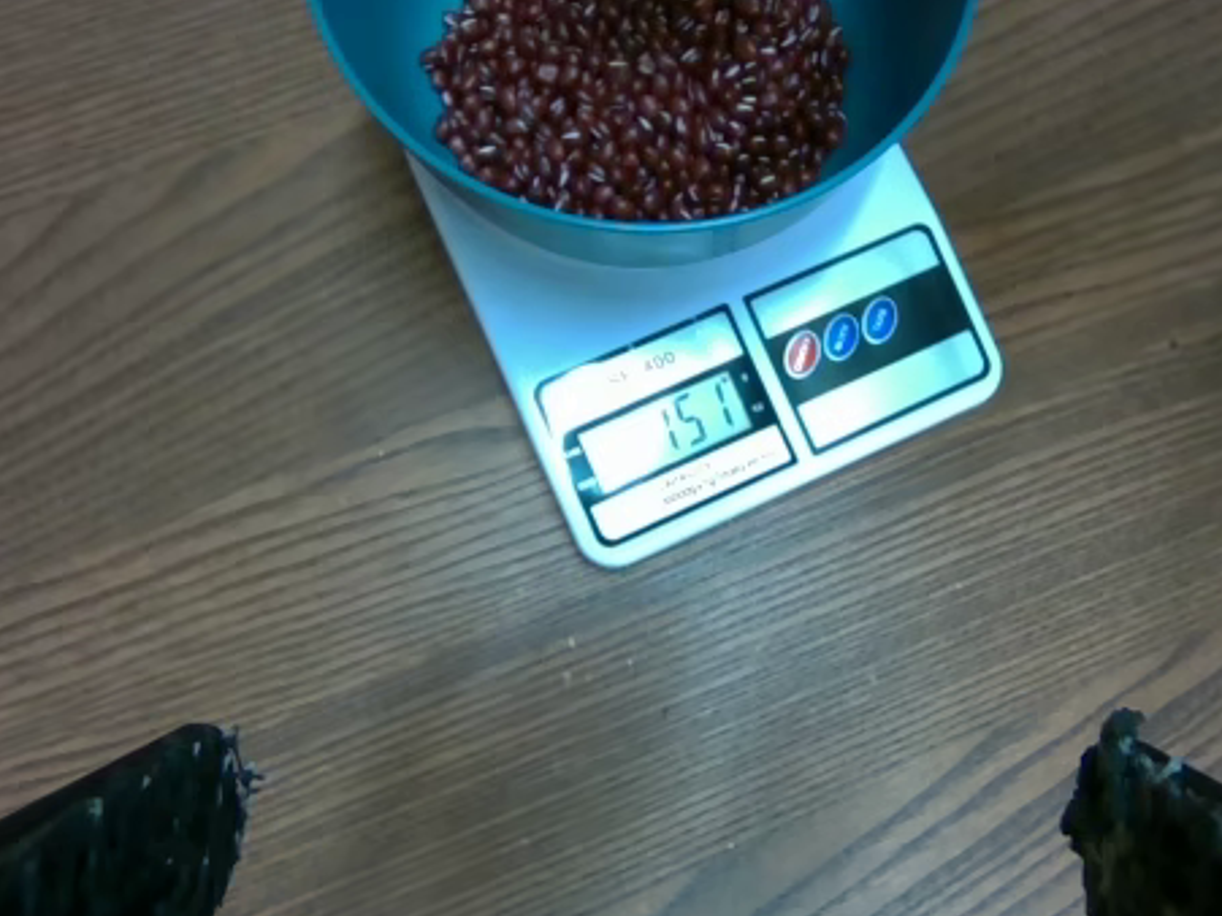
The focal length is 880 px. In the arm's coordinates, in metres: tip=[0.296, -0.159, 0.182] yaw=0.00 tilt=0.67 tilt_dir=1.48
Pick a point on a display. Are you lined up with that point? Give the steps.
Display: pixel (684, 424)
Spot straight below the gripper: (628, 693)
Offset right in the picture ≈ 0.016 m
Offset up in the picture ≈ 0.084 m
Picture right, in the arm's axes = (cos(yaw), sin(yaw)) = (cos(0.00), sin(0.00)) = (1.000, 0.000)
Picture up, in the arm's axes = (-sin(yaw), cos(yaw)) = (0.000, 1.000)
Move = offset right × picture right + offset up × picture up = 0.016 × (1.000, 0.000) + 0.084 × (0.000, 1.000) = (0.016, 0.084) m
Goal = tip + move = (0.296, -0.159) + (0.016, 0.084) = (0.312, -0.075) m
Length of the move = √(0.016² + 0.084²) = 0.086 m
Lined up (within 0.02 m)? 0.086 ≥ 0.02, so no
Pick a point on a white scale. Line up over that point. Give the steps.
White scale: pixel (713, 378)
Spot straight below the gripper: (628, 693)
Offset right in the picture ≈ 0.025 m
Offset up in the picture ≈ 0.099 m
Picture right, in the arm's axes = (cos(yaw), sin(yaw)) = (cos(0.00), sin(0.00)) = (1.000, 0.000)
Picture up, in the arm's axes = (-sin(yaw), cos(yaw)) = (0.000, 1.000)
Move = offset right × picture right + offset up × picture up = 0.025 × (1.000, 0.000) + 0.099 × (0.000, 1.000) = (0.025, 0.099) m
Goal = tip + move = (0.296, -0.159) + (0.025, 0.099) = (0.321, -0.060) m
Length of the move = √(0.025² + 0.099²) = 0.102 m
Lined up before the move (within 0.02 m)? 0.102 ≥ 0.02, so no
